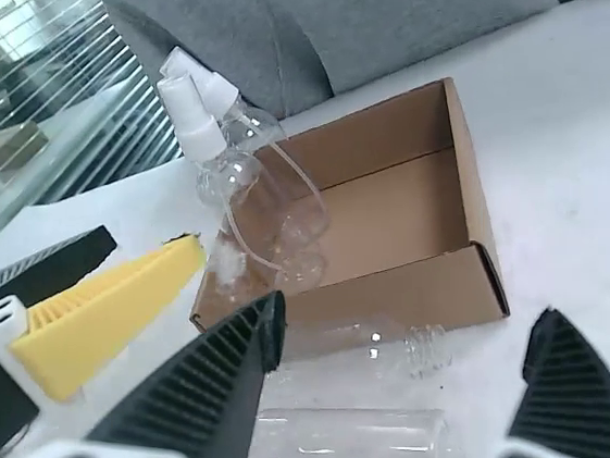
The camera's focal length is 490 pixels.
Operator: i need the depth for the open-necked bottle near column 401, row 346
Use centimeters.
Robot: roughly 25.1 centimeters
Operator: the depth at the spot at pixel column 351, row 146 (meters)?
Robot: roughly 0.391 meters
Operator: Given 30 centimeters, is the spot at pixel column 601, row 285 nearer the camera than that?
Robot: yep
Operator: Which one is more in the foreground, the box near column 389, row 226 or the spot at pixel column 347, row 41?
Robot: the box near column 389, row 226
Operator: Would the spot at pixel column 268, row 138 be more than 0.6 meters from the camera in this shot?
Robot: nope
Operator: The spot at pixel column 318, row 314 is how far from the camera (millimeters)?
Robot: roughly 273 millimeters
